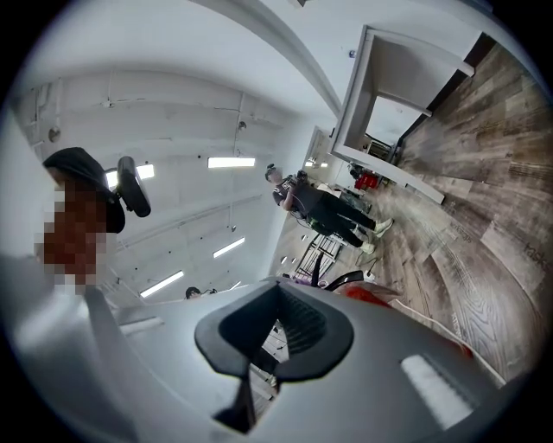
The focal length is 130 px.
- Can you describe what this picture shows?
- A tilted wide-angle view shows a gray surface and a black gripper up close, a pixelated face under a dark cap on the left, and a person in dark clothes standing on a wood-look floor beneath bright ceiling lights.
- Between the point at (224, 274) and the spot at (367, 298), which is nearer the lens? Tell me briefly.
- The spot at (367, 298), it seems.
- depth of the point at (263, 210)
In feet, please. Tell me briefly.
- Somewhere near 16.2 feet.
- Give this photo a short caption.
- A tilted fisheye view of a white room with a wood-look floor and a person standing in the background.
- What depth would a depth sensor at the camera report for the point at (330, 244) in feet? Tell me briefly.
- 14.2 feet.
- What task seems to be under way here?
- No clear task can be made out
